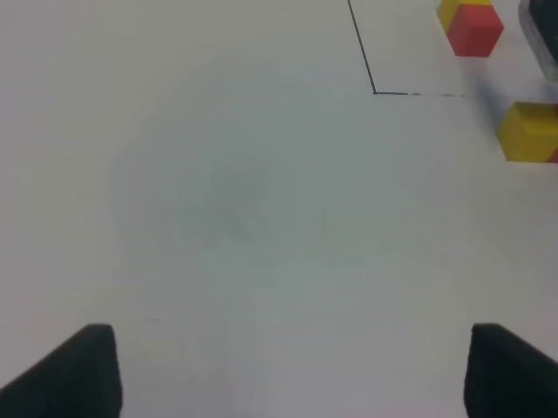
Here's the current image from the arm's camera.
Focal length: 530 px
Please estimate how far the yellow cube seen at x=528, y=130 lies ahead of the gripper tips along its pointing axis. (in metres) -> About 0.365 m
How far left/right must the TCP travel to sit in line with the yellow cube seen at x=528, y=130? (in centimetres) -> Right 21.8 cm
